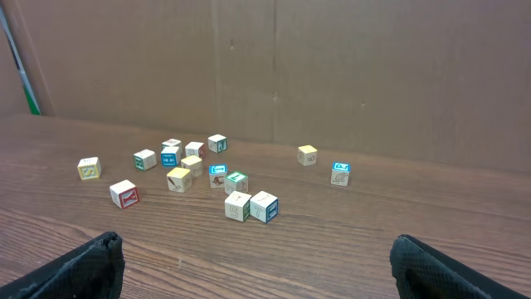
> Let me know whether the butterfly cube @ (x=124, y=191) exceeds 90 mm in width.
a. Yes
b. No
b. No
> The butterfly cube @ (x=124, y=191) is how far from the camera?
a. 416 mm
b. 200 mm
a. 416 mm
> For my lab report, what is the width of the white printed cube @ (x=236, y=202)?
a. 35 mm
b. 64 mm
a. 35 mm
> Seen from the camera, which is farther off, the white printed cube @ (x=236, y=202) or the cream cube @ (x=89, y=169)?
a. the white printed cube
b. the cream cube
b. the cream cube
